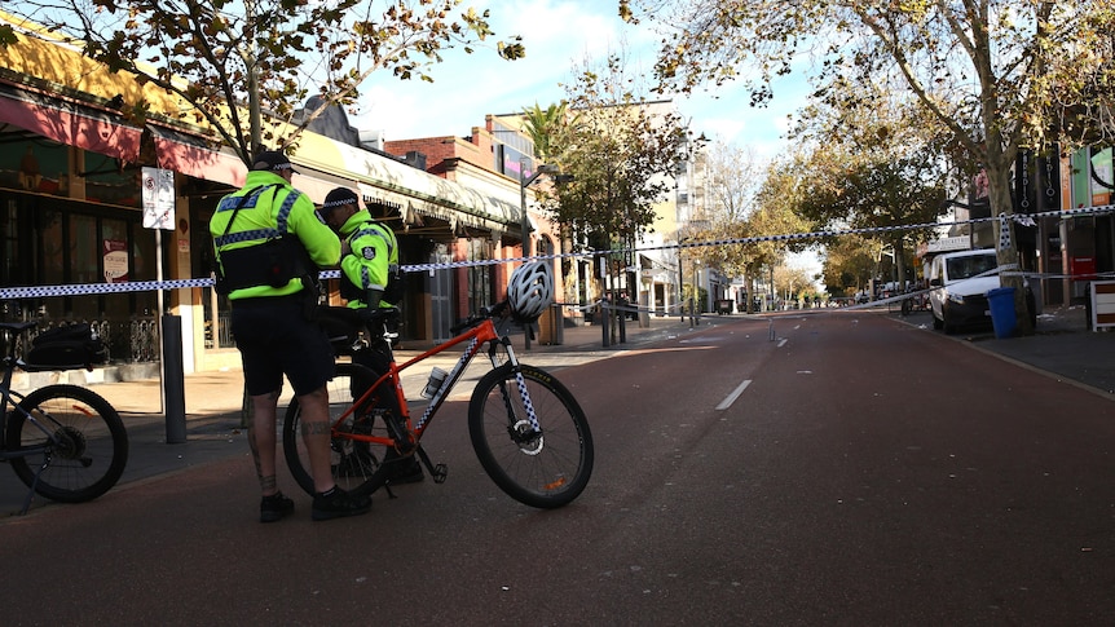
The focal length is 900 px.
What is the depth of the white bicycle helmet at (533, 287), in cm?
469.5
